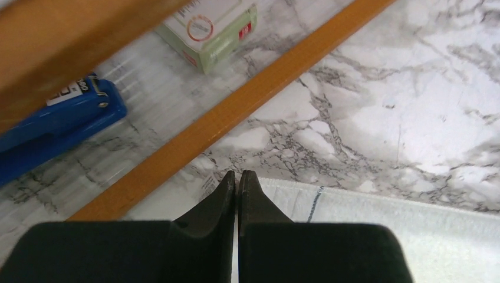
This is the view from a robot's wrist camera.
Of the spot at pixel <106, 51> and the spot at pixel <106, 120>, the spot at pixel <106, 120> is lower.
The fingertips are 5.3 centimetres off the table.
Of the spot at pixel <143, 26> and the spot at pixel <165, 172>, the spot at pixel <165, 172> is lower.
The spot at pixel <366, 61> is 0.0 centimetres above the table.
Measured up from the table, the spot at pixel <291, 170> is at 0.0 centimetres.
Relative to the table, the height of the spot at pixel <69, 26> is 15.7 centimetres.
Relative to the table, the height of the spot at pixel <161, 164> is 2.0 centimetres.
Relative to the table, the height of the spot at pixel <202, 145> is 2.0 centimetres.
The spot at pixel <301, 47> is 1.9 centimetres above the table.
